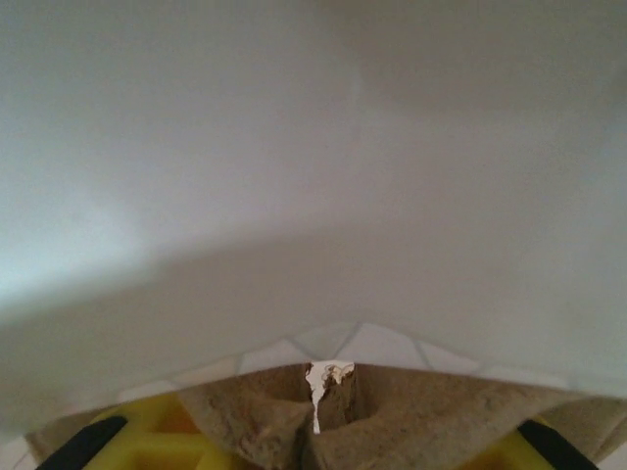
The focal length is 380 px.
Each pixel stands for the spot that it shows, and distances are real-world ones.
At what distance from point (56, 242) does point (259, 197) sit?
0.11 m

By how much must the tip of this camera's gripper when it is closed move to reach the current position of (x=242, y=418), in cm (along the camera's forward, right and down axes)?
(-3.0, -1.3, -0.4)

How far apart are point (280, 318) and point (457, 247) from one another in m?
0.11

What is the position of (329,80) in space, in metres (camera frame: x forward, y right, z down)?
(0.215, 0.007, -0.085)

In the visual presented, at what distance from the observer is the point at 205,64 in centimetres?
21.6

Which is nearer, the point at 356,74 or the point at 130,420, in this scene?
the point at 130,420

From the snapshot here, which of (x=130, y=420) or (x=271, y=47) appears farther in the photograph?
(x=271, y=47)

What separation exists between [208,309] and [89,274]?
0.07 m

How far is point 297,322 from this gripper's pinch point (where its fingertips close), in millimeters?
131

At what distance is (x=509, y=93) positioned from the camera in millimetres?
213

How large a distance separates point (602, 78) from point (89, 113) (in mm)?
292

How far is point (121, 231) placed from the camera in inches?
8.38

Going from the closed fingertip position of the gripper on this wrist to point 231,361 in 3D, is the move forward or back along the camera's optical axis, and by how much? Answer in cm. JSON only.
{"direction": "forward", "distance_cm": 11.7}

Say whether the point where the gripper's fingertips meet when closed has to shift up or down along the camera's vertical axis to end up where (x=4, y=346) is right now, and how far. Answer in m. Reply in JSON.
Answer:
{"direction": "down", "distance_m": 0.022}

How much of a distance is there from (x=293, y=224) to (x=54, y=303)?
135mm

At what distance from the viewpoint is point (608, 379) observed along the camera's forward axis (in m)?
0.22

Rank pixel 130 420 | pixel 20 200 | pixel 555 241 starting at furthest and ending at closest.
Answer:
pixel 555 241, pixel 20 200, pixel 130 420

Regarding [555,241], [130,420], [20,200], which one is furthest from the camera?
[555,241]

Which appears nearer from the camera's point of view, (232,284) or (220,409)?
(220,409)

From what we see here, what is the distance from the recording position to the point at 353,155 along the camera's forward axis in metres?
0.22

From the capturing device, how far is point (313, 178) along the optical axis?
0.723 feet

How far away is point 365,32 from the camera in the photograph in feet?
0.70

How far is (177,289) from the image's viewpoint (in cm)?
21.5

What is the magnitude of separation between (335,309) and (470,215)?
0.10 meters

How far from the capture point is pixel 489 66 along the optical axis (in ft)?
0.70

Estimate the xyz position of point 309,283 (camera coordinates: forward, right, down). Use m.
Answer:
(0.223, -0.005, 0.030)

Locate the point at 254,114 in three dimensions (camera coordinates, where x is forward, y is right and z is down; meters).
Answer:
(0.217, -0.036, -0.067)
